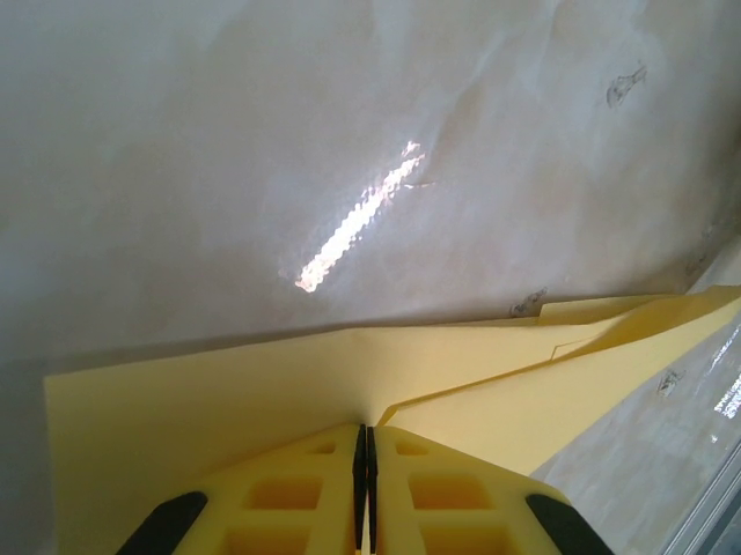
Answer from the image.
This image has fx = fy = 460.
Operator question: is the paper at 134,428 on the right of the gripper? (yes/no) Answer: No.
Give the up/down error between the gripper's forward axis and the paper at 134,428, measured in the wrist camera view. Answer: Up by 2.2 centimeters.
